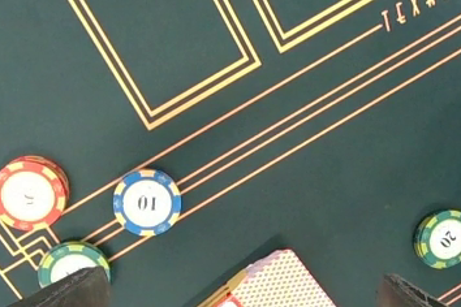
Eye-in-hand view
Tell me the sideways offset of the green chip at 446,234 relative to the end effector.
Answer: Right: 131 mm.
How much farther forward along the approach axis is the green chip at 446,234 than the fingertips?
Answer: About 134 mm.
